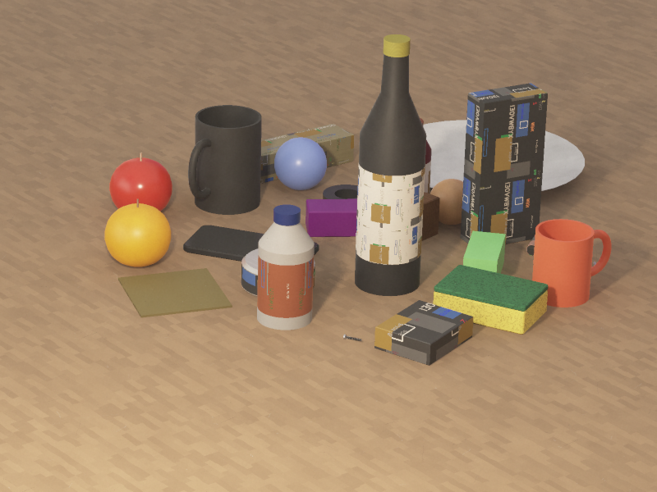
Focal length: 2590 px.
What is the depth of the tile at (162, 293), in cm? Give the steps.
Physical span ≈ 10.6 cm
Edges: (129, 297), (219, 287)
Span in the image = sqrt((219 - 129)^2 + (297 - 287)^2) = 91 px
Distance = focal length * physical span / span in the image = 2590 * 10.6 / 91 = 301.7 cm
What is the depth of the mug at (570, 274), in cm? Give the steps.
Physical span ≈ 10.3 cm
Edges: (568, 306), (574, 221)
Span in the image = sqrt((574 - 568)^2 + (306 - 221)^2) = 85 px
Distance = focal length * physical span / span in the image = 2590 * 10.3 / 85 = 313.8 cm
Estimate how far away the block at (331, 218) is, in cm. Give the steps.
Physical span ≈ 4.6 cm
Edges: (331, 199), (331, 236)
Span in the image = 236 - 199 = 37 px
Distance = focal length * physical span / span in the image = 2590 * 4.6 / 37 = 322.0 cm
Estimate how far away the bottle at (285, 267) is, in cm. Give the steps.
Physical span ≈ 14.1 cm
Edges: (284, 329), (287, 204)
Span in the image = sqrt((287 - 284)^2 + (329 - 204)^2) = 125 px
Distance = focal length * physical span / span in the image = 2590 * 14.1 / 125 = 292.2 cm
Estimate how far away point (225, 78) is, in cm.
364.7
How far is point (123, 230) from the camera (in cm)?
300.8
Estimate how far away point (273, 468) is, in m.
2.606
